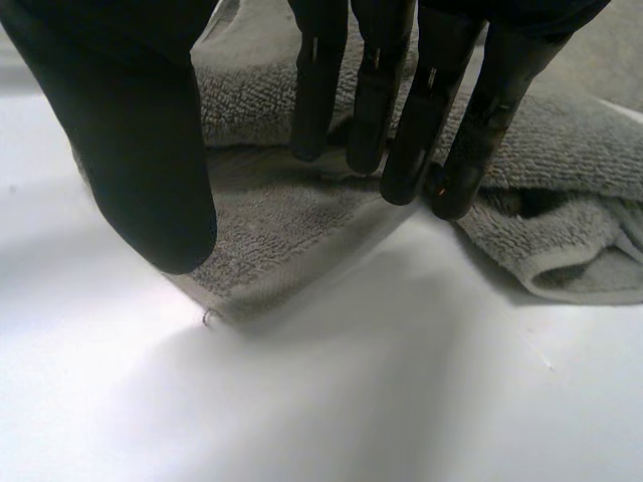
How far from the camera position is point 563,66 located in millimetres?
653

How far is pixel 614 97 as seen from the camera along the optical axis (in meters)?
0.611

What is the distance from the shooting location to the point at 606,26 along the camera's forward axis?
1.954ft

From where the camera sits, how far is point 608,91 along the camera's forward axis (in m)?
0.614

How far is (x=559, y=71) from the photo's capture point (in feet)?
2.162

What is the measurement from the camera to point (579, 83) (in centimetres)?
64.2
